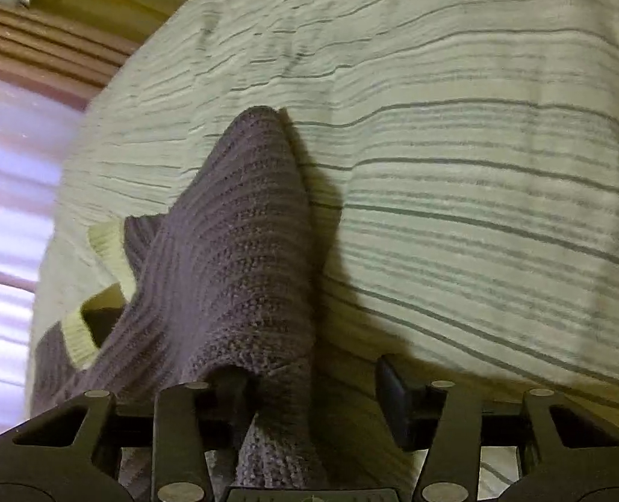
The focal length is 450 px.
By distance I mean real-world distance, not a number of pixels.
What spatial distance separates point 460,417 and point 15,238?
1.91 metres

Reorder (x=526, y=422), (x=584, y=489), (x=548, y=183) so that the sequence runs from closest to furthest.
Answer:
(x=584, y=489), (x=526, y=422), (x=548, y=183)

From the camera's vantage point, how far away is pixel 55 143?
1.51 m

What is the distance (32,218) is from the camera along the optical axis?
61.28 inches

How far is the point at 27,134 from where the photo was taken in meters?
1.45

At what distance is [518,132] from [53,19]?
5.896 ft

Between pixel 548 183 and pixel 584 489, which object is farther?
pixel 548 183

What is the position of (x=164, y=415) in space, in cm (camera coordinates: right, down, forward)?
(-2.9, 3.2, 8.1)

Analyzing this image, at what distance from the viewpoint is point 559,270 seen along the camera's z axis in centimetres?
12.4

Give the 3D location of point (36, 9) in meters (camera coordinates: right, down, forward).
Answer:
(-1.052, -0.927, 1.294)

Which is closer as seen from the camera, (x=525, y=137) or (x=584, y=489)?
(x=584, y=489)

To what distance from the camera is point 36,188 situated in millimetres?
1532

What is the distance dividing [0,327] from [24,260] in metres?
0.37

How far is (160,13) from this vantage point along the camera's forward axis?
1.56 m

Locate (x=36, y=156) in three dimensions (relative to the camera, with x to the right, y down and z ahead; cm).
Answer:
(-107.2, -37.2, 149.1)

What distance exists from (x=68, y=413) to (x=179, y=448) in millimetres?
28

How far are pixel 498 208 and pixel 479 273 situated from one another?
23mm

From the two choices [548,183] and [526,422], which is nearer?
[526,422]

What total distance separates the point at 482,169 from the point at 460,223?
0.02 metres

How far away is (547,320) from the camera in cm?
12.2

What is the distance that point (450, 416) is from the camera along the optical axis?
0.08 m

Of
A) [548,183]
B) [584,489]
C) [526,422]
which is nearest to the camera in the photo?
[584,489]

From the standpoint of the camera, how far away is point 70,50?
1.40 metres
